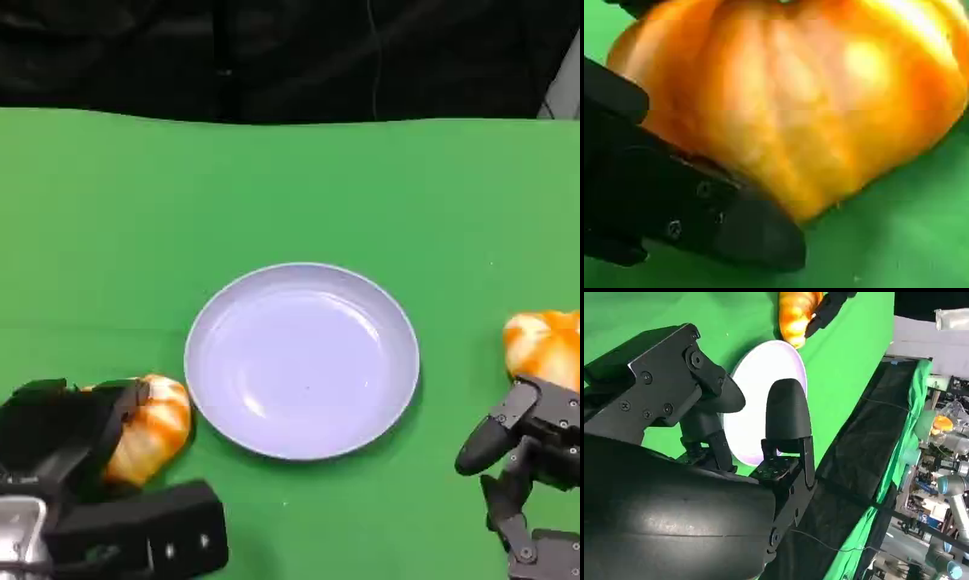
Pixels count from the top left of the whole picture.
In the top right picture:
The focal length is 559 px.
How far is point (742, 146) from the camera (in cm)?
12.1
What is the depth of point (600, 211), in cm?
9.4
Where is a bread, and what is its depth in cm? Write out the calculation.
Position in the image: (811, 85)
Edges: (787, 1), (804, 221)
Span in pixels = √((804 − 787)² + (221 − 1)²) = 221 px
Real span ≈ 5.2 cm
Depth = focal length × real span / span in pixels = 559 × 5.2 / 221 = 13.2 cm
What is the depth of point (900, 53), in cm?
12.9
